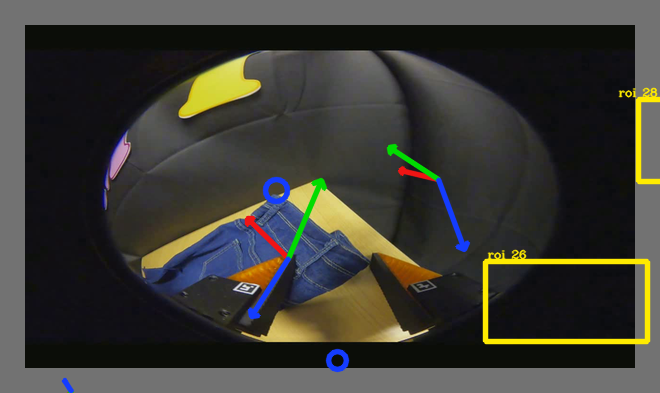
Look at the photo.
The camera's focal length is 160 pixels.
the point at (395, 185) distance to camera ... 462 mm
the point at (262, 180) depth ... 308 mm
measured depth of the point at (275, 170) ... 308 mm
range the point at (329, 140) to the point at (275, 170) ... 138 mm
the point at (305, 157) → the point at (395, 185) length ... 306 mm
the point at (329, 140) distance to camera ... 309 mm
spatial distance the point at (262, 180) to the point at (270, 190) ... 36 mm
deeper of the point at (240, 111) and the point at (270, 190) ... the point at (270, 190)
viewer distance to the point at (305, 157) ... 319 mm
